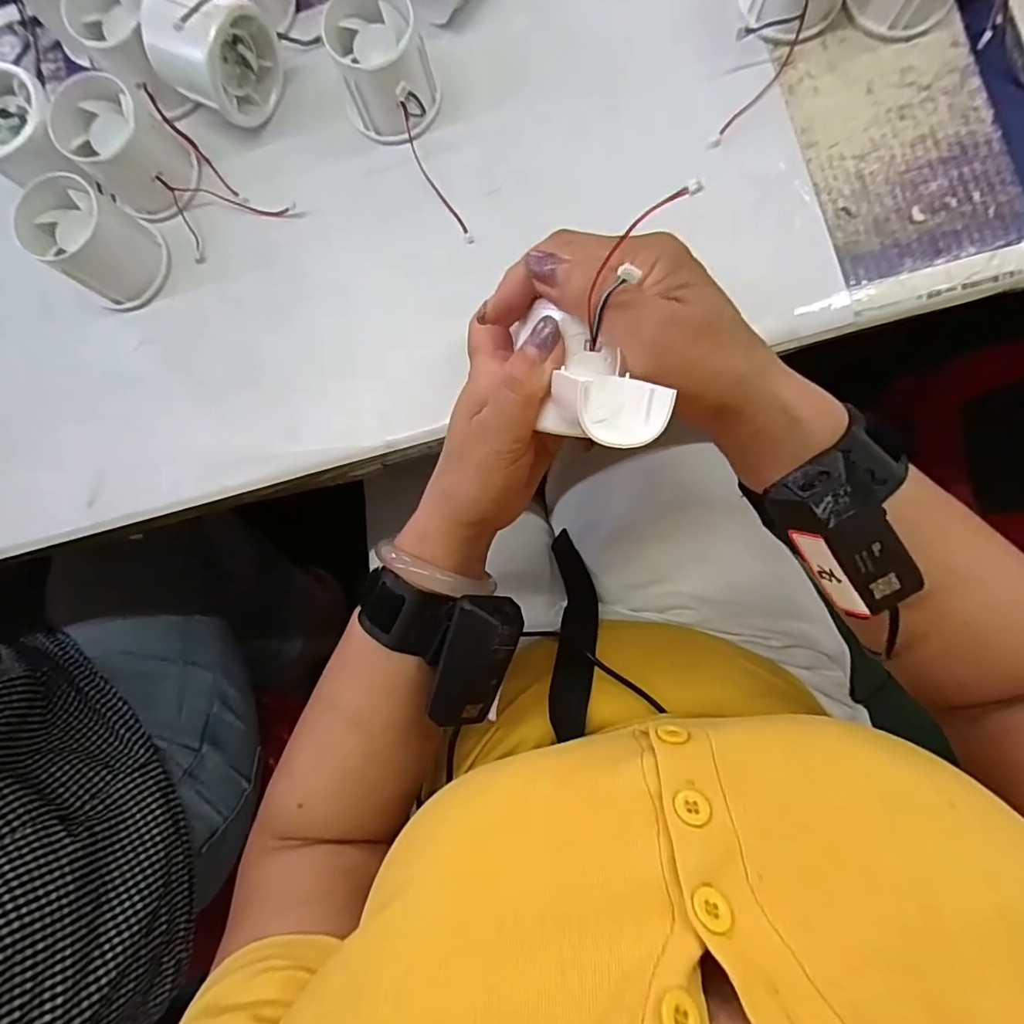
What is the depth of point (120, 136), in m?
0.295
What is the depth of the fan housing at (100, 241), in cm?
32.0
